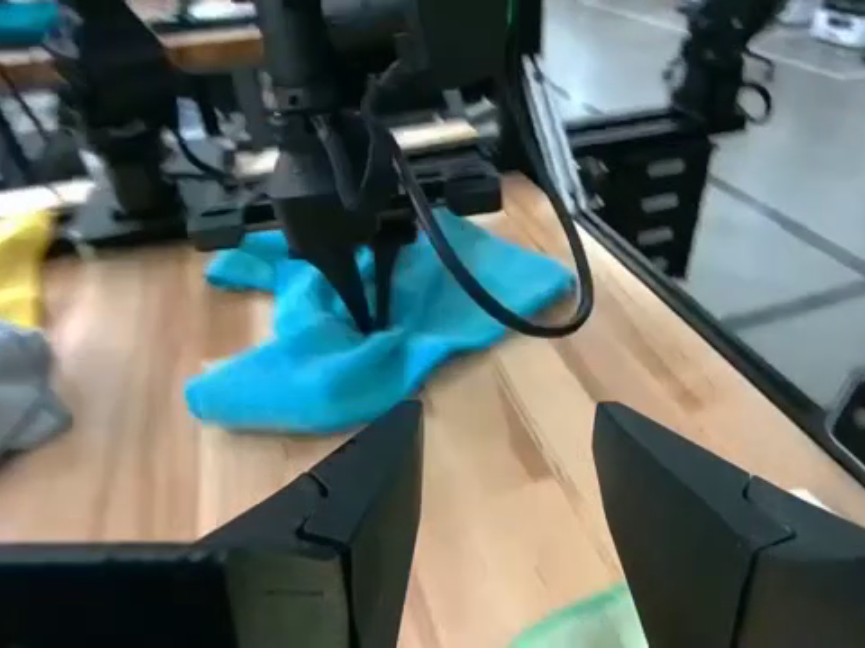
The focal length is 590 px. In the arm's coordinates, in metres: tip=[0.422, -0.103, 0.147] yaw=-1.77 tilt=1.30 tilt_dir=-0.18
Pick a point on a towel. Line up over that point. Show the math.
Towel: pixel (357, 351)
Spot straight below the gripper: below the picture
Error right in the picture ≈ -0.088 m
Error up in the picture ≈ 0.212 m
Picture right, in the arm's axes = (cos(yaw), sin(yaw)) = (cos(-1.77), sin(-1.77)) = (-0.198, -0.980)
Picture up, in the arm's axes = (-sin(yaw), cos(yaw)) = (0.980, -0.198)
Move = error right × picture right + error up × picture up = -0.088 × (-0.198, -0.980) + 0.212 × (0.980, -0.198) = (0.225, 0.044) m
Target = tip + move = (0.422, -0.103) + (0.225, 0.044) = (0.647, -0.059) m
Length of the move = √(0.225² + 0.044²) = 0.229 m
Already lined up (within 0.02 m)? 0.229 ≥ 0.02, so no
